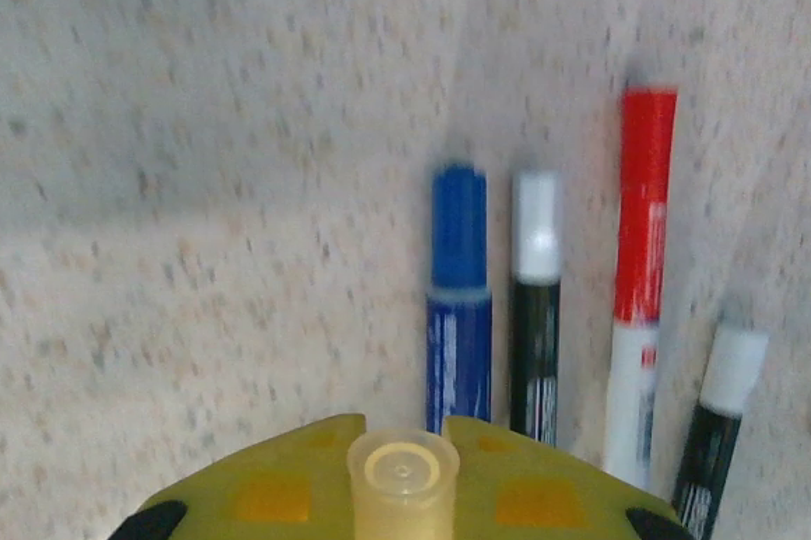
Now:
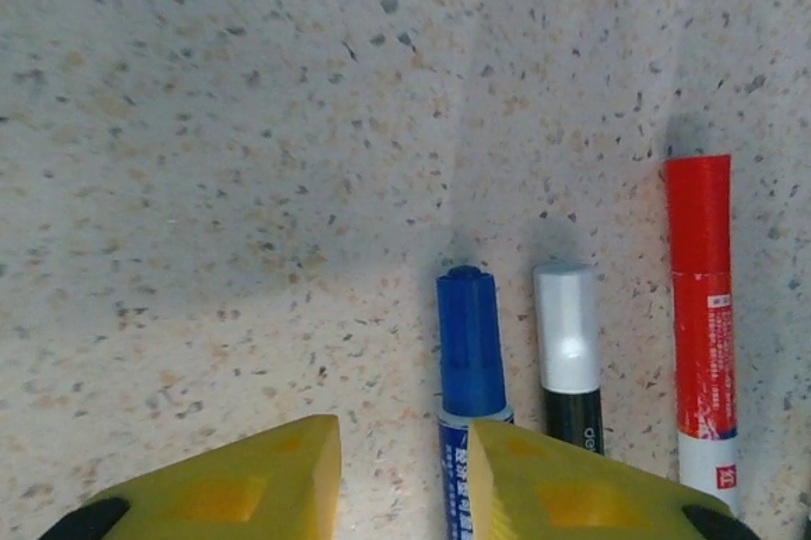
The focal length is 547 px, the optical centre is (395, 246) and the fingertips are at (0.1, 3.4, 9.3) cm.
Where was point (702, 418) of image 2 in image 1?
[635, 310]
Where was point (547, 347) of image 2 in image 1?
[521, 244]
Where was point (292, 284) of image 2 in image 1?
[304, 167]
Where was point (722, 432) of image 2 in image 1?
[649, 322]
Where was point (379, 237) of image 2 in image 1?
[385, 131]
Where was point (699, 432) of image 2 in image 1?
[632, 322]
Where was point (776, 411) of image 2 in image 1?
[685, 313]
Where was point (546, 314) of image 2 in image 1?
[522, 215]
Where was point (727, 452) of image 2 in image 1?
[651, 339]
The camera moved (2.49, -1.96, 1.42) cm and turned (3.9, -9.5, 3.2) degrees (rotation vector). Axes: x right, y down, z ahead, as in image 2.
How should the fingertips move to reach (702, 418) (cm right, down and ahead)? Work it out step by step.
Match in image 1: (635, 310)
Lens distortion: small
Without the rotation = (635, 310) rotated by (-3.9, 9.5, -3.2) degrees = (761, 338)
Disparity in y = 338 - 418 = -80 px
Pixels from centre = 338 - 246 = 92 px
Depth = (focal length · move down - pixels from centre · move ahead) / disparity = (547 · (-1.96) - 92 · 1.42) / (-80) = (-1072.12 - 130.64) / (-80) = -1202.76 / (-80) = 15.0 cm
Right of the camera = (x - centre x) · depth / focal length = (702 - 395) · 15.0 / 547 = 8.4 cm
Down from the camera = (y - centre y) · depth / focal length = (418 - 246) · 15.0 / 547 = 4.7 cm
Offset = (right, down, depth) - fingertips = (8.4, 4.7, 15.0) - (0.1, 3.4, 9.3) = (8.3, 1.3, 5.7) cm
Is that point where the fingertips would close? no
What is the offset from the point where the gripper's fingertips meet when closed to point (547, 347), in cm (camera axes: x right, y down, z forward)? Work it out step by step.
Match in image 1: (521, 244)
Lens distortion: small
Without the rotation = (521, 244) rotated by (-3.9, 9.5, -3.2) degrees = (622, 272)
Disparity in x = 622 - 547 = 75 px
Pixels from centre = 622 - 395 = 227 px
Depth = (focal length · move right - pixels from centre · move ahead) / disparity = (547 · 2.49 - 227 · 1.42) / 75 = (1362.03 - 322.34) / 75 = 1039.69 / 75 = 13.9 cm
Right of the camera = (x - centre x) · depth / focal length = (547 - 395) · 13.9 / 547 = 3.9 cm
Down from the camera = (y - centre y) · depth / focal length = (347 - 246) · 13.9 / 547 = 2.6 cm
Offset = (right, down, depth) - fingertips = (3.9, 2.6, 13.9) - (0.1, 3.4, 9.3) = (3.8, -0.8, 4.6) cm
Is that point where the fingertips would close? no
